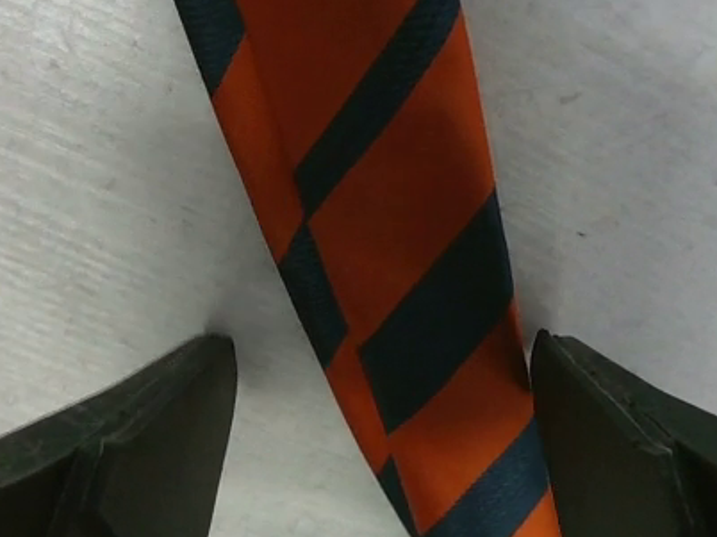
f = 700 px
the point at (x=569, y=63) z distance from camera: 117 millimeters
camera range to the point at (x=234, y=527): 190 millimeters
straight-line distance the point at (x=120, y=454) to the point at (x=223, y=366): 53 millimeters
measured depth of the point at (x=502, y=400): 147 millimeters
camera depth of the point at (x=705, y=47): 115 millimeters
